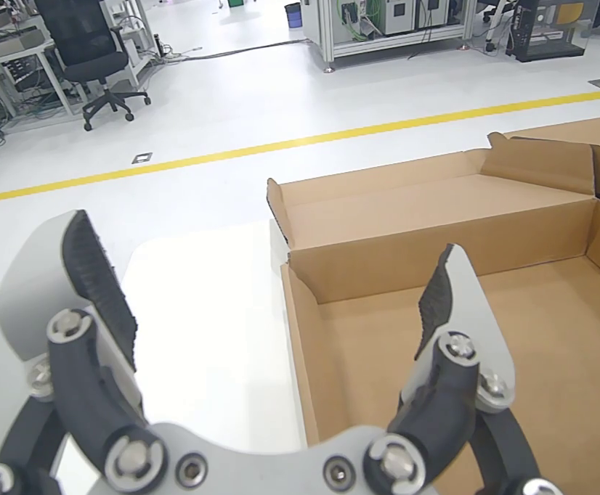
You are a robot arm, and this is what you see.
Operator: Quick one: depth of the surface at <152, 113>?
A) 2.71 m B) 1.53 m C) 4.79 m
Robot: A) 2.71 m
Operator: Next: depth of the surface at <301, 92> minus depth of the surface at <365, 338>.
A) 2.30 m B) 1.13 m
Robot: A) 2.30 m
Operator: Tell me by how much the surface at <123, 235> is farther from the camera than the surface at <551, 351>.
A) 1.32 m B) 0.86 m
Robot: A) 1.32 m
